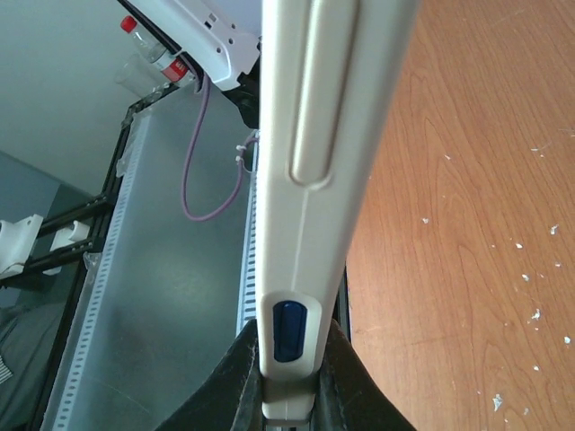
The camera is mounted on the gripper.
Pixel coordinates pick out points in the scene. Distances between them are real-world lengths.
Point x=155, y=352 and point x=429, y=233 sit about 42.0 cm from each other.
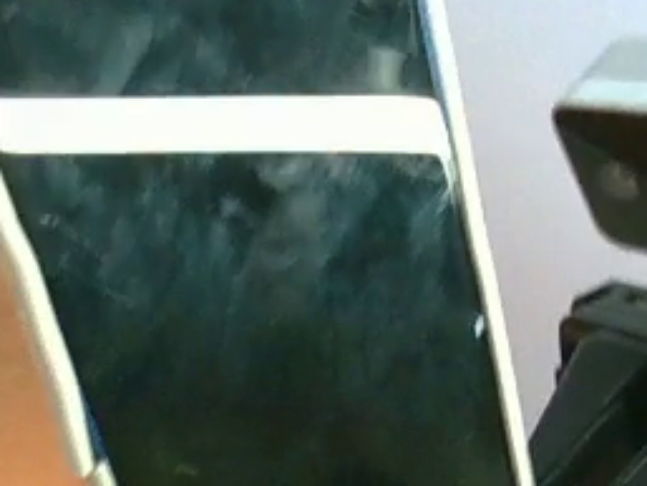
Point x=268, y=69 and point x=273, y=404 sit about 4.9 cm from each other.
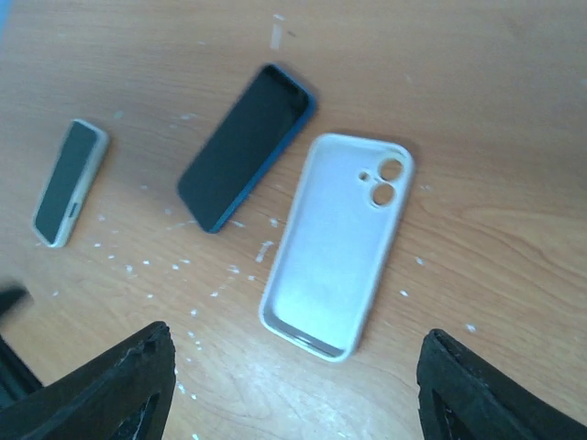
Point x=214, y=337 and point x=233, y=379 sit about 3.8 cm from each other.
